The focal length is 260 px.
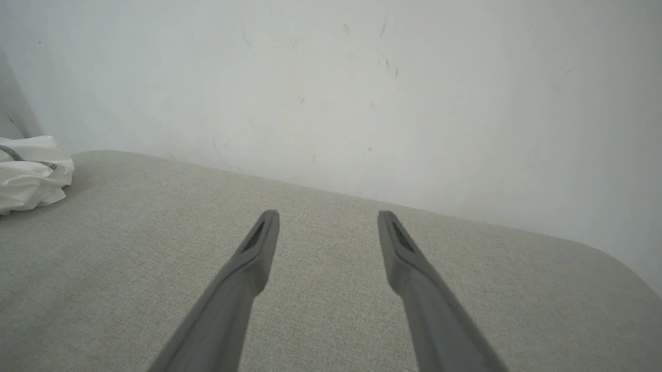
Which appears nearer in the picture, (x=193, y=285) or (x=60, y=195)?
(x=193, y=285)

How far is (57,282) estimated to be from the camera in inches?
9.74

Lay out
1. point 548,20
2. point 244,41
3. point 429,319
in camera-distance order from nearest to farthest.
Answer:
point 429,319
point 548,20
point 244,41

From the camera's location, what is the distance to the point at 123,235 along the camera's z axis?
12.38 inches

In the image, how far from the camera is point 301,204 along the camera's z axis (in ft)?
1.36

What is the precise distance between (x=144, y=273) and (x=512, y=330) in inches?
14.58

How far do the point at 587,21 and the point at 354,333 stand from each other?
1.829ft

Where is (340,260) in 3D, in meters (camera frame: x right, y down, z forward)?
(0.009, 0.064, 0.301)

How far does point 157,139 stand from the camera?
2.286 ft

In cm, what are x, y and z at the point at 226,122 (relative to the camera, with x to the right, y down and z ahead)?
(-25.6, -20.3, 61.4)

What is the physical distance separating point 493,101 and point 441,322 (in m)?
0.51

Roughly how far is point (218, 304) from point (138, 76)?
80.3cm

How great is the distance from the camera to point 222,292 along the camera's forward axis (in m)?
0.07

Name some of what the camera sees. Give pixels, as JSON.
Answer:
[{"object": "garment", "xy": [28, 173]}]

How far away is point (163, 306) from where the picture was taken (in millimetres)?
233

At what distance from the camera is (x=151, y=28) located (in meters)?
0.56

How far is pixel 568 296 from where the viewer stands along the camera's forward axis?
27.5 centimetres

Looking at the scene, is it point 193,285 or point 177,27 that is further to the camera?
point 177,27
